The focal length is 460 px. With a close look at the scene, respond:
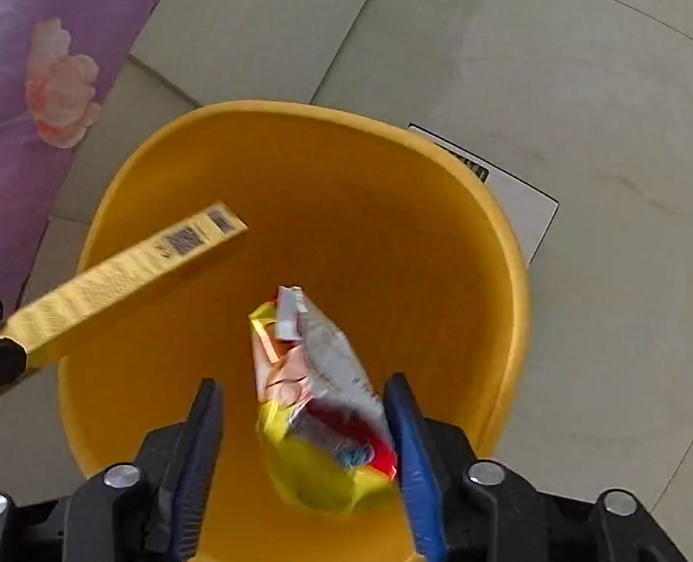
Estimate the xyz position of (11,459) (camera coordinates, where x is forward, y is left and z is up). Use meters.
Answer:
(0.331, 0.316, -0.176)

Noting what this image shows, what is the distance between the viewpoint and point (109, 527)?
58 millimetres

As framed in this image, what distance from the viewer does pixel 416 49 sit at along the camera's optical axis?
0.56m

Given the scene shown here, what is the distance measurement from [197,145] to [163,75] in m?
0.20

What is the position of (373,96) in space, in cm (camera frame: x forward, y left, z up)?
(57.4, -3.8, 24.4)

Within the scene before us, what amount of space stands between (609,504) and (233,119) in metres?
0.20

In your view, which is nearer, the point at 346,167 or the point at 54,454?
the point at 346,167

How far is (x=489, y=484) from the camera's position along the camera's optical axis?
0.07m

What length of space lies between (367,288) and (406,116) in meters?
0.30

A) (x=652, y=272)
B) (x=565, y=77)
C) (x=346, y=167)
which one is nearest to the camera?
(x=346, y=167)

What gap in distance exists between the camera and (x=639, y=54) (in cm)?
47.7

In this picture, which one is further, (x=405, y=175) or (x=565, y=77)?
(x=565, y=77)

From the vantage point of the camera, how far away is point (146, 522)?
6.6cm

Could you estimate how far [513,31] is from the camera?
20.79 inches

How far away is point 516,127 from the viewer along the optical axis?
521 mm

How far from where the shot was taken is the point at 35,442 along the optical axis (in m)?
0.36

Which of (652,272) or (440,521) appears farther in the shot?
(652,272)

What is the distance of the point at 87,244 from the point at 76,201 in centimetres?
16.7

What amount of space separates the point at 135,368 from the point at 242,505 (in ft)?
0.34

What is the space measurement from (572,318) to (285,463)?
471 mm

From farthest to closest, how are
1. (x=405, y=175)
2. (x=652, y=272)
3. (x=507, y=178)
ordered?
(x=652, y=272) > (x=507, y=178) > (x=405, y=175)

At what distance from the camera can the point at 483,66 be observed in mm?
537

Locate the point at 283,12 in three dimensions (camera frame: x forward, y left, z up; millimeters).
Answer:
(448, 65, 300)
